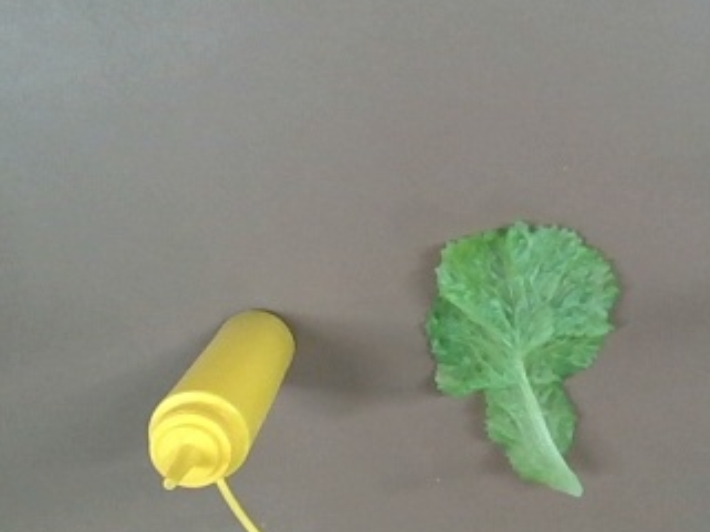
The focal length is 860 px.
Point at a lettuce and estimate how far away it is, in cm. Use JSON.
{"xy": [520, 322], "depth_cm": 51.3}
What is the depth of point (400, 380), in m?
0.55
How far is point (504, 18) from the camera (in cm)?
48.1
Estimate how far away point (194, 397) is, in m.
0.39
